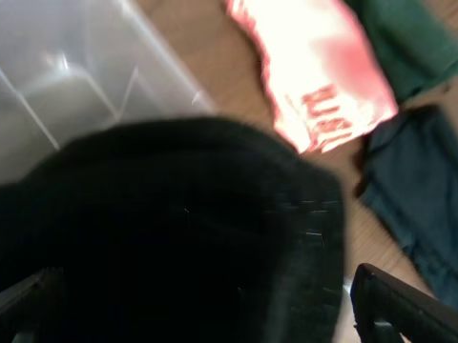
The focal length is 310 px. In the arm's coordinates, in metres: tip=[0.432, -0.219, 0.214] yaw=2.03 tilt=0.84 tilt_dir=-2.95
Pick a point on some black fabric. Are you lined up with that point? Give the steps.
Black fabric: pixel (426, 195)
Spot straight below the gripper: (134, 280)
Error right in the picture ≈ 0.359 m
Error up in the picture ≈ 0.106 m
Picture right, in the arm's axes = (cos(yaw), sin(yaw)) = (cos(2.03), sin(2.03)) = (-0.443, 0.896)
Picture up, in the arm's axes = (-sin(yaw), cos(yaw)) = (-0.896, -0.443)
Move = error right × picture right + error up × picture up = 0.359 × (-0.443, 0.896) + 0.106 × (-0.896, -0.443) = (-0.254, 0.275) m
Goal = tip + move = (0.432, -0.219) + (-0.254, 0.275) = (0.178, 0.056) m
Length of the move = √((-0.254)² + 0.275²) = 0.374 m
Lined up (within 0.02 m)? 0.374 ≥ 0.02, so no
